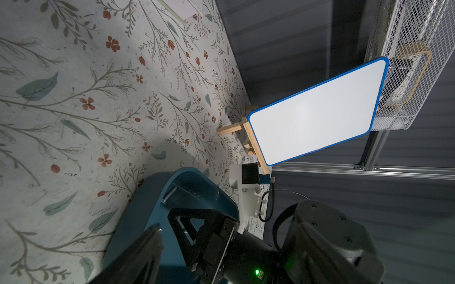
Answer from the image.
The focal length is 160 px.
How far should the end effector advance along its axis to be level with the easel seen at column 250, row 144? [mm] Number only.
331
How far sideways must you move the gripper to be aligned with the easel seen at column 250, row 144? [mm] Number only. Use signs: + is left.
-66
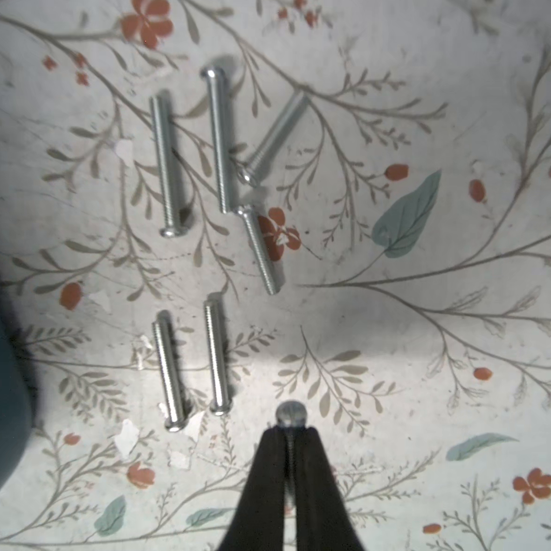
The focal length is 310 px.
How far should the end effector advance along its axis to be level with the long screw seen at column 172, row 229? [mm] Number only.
41
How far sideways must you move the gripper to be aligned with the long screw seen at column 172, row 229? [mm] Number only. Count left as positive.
+44
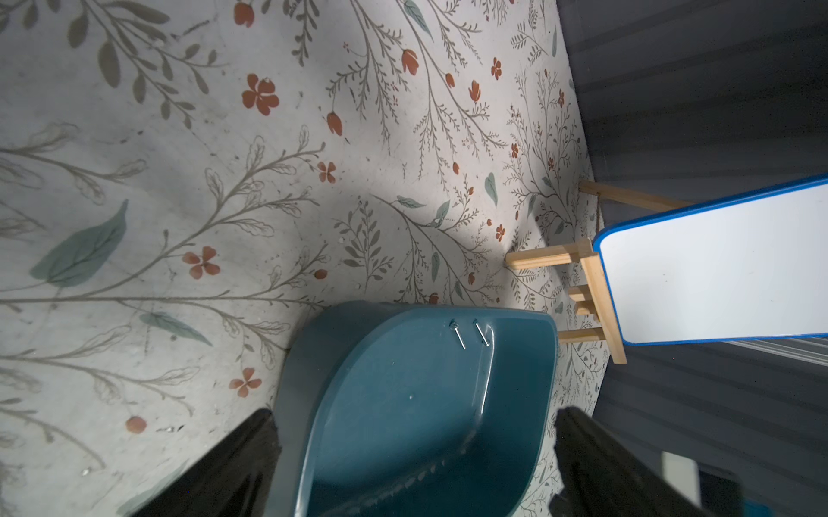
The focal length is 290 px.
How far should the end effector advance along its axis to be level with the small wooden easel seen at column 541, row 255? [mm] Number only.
202
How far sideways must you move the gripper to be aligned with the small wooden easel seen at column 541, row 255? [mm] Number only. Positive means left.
-131
